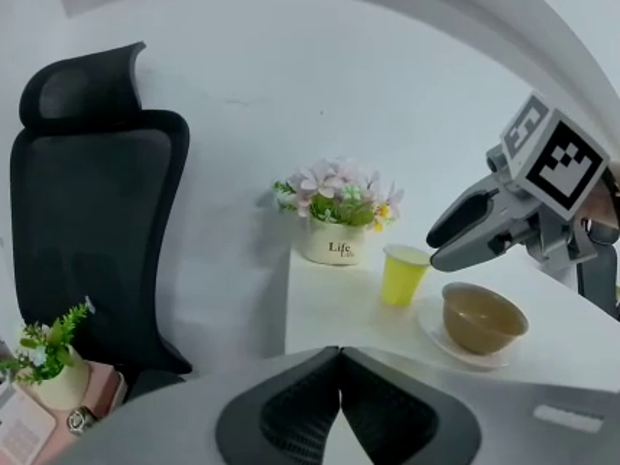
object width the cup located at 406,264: 5 centimeters
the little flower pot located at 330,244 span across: 7 centimeters
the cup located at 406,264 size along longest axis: 9 centimeters
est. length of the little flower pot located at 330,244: 11 centimeters
